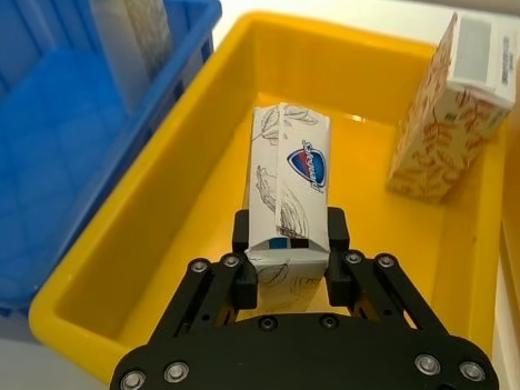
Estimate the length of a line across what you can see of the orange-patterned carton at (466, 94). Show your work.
True size ≈ 10.7 cm
Endpoints: (419, 199), (497, 26)
Size in pixels = √((497 − 419)² + (199 − 26)²) = 190 px
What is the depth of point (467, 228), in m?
0.212
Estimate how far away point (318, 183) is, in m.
0.154
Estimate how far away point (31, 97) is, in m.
0.330
